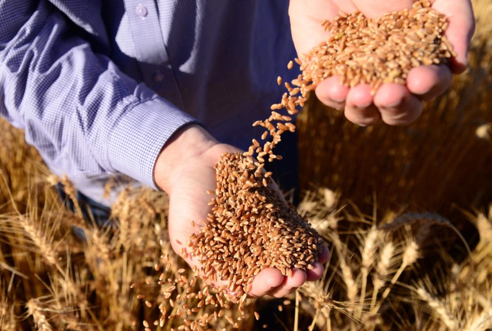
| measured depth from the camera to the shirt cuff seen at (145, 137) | 636 mm |
